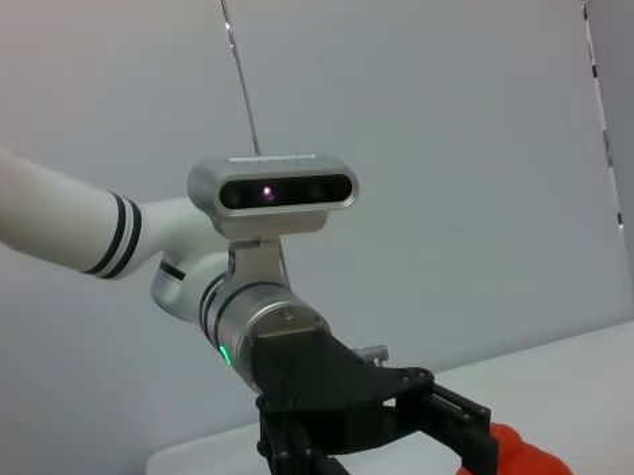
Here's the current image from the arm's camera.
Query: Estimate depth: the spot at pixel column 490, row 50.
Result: 36.1 in.
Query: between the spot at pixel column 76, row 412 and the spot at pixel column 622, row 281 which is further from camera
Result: The spot at pixel column 622, row 281.
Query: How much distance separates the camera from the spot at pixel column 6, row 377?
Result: 32.2 in.
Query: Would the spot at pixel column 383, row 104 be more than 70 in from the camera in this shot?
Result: No.
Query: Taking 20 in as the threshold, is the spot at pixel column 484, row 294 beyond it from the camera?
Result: Yes.
